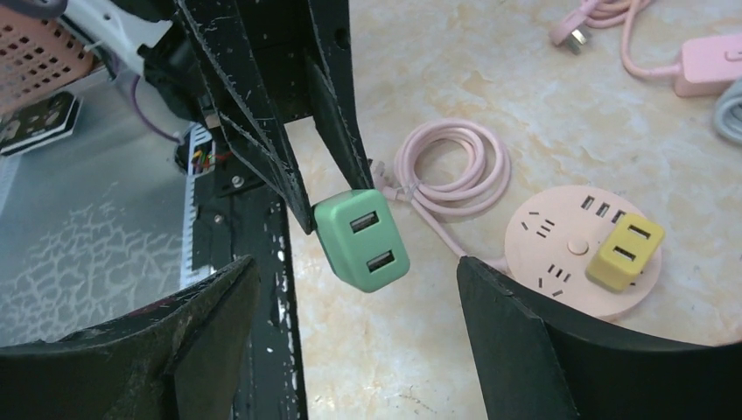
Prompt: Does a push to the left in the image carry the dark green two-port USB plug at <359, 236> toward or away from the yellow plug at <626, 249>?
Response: away from

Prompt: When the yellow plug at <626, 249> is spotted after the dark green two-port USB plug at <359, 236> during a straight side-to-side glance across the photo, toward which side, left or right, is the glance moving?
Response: right

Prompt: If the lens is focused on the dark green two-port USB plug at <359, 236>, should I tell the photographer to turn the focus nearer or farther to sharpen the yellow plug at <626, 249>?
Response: farther

